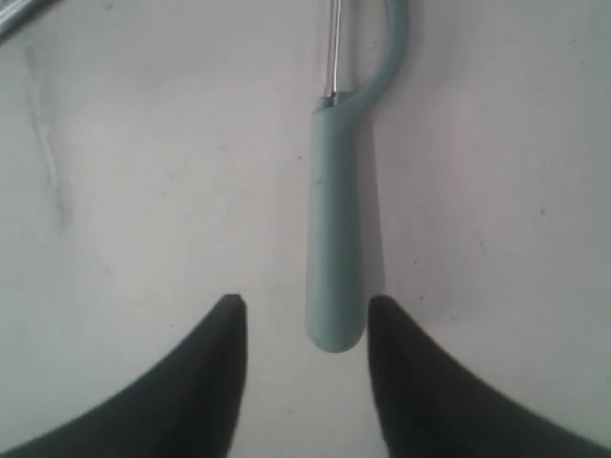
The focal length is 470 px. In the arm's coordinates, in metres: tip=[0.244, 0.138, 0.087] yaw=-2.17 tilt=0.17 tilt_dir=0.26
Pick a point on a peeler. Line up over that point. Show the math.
Peeler: pixel (336, 301)
Spot straight below the gripper: (322, 252)
Error right in the picture ≈ 0.007 m
Error up in the picture ≈ -0.019 m
Picture right, in the arm's axes = (cos(yaw), sin(yaw)) = (cos(-2.17), sin(-2.17)) = (-0.564, -0.826)
Picture up, in the arm's axes = (-sin(yaw), cos(yaw)) = (0.826, -0.564)
Move = error right × picture right + error up × picture up = 0.007 × (-0.564, -0.826) + (-0.019) × (0.826, -0.564) = (-0.020, 0.005) m
New position = tip + move = (0.244, 0.138) + (-0.020, 0.005) = (0.224, 0.143) m
Length of the move = √((-0.020)² + 0.005²) = 0.021 m
Lined up already (within 0.02 m)? 0.021 ≥ 0.02, so no
